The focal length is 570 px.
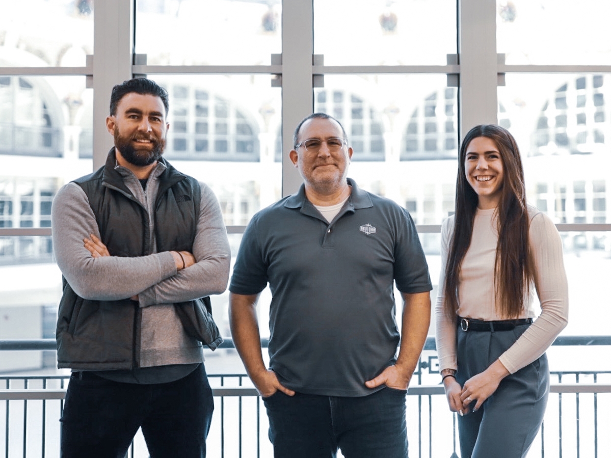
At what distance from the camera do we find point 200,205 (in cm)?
212

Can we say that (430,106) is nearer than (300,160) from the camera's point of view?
No

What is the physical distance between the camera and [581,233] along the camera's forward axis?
2.70 metres

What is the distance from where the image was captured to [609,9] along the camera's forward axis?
2.72 m

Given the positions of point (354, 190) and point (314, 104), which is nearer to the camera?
point (354, 190)

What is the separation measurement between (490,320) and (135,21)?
2.08 meters

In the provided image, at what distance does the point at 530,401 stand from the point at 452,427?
115cm

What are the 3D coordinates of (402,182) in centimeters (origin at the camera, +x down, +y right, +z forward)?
(-22, 46, 274)

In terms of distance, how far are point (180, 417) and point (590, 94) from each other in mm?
2321

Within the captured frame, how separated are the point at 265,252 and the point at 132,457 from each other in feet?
4.05

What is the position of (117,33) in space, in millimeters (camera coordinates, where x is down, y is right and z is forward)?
(-899, -864, 2635)

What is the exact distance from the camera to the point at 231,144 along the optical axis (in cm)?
274

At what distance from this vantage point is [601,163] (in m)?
2.72

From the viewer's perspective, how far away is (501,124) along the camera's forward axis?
107 inches

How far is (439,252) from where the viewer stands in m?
2.69

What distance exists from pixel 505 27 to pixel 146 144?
1.77 m

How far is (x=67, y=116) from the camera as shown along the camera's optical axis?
8.86ft

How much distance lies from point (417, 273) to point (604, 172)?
1253mm

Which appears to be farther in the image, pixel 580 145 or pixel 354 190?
pixel 580 145

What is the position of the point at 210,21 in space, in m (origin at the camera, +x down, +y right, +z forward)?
(-0.99, -0.45, 2.72)

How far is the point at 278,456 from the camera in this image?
203 centimetres
